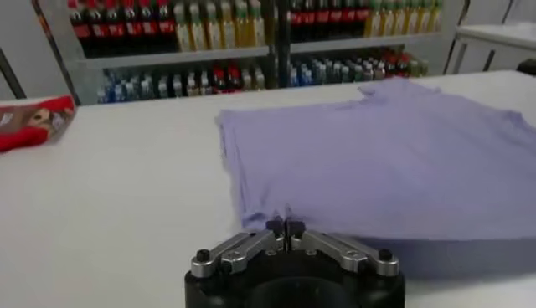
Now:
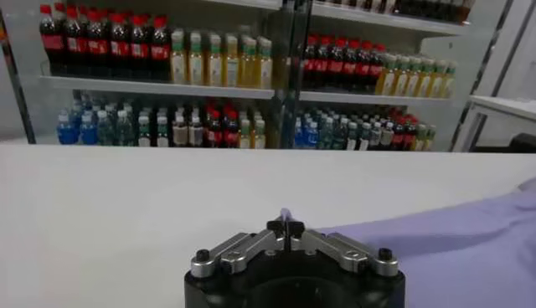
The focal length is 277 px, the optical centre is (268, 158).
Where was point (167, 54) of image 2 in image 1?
[173, 27]
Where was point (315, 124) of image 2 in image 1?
[309, 72]
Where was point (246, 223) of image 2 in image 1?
[222, 132]
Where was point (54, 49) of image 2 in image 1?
[84, 37]
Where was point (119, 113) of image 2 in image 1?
[142, 83]
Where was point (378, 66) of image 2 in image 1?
[363, 10]
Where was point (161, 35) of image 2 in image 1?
[165, 11]
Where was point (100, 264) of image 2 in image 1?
[148, 152]
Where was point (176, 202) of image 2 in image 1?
[183, 126]
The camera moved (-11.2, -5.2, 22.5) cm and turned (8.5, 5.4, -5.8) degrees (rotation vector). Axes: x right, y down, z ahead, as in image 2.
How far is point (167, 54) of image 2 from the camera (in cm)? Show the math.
Match in image 1: (173, 27)
Lens distortion: small
With the camera's turn undone = (173, 27) rotated by (-8.5, -5.4, 5.8) degrees = (161, 61)
Disparity in y = 61 - 54 = 7 px, too small to triangulate
Depth by eye: about 108.7 cm
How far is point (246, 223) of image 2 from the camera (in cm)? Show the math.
Match in image 1: (222, 132)
Lens distortion: small
With the camera's turn undone = (222, 132) rotated by (-8.5, -5.4, 5.8) degrees = (196, 167)
Disparity in y = 167 - 223 = -56 px
Pixels from centre = 167 - 158 = 9 px
Depth = (focal length * move down - pixels from centre * move ahead) / disparity = (277 * (-5.2) - 9 * 22.5) / (-56) = (-1440.4 - 202.5) / (-56) = -1642.9 / (-56) = 29.3 cm
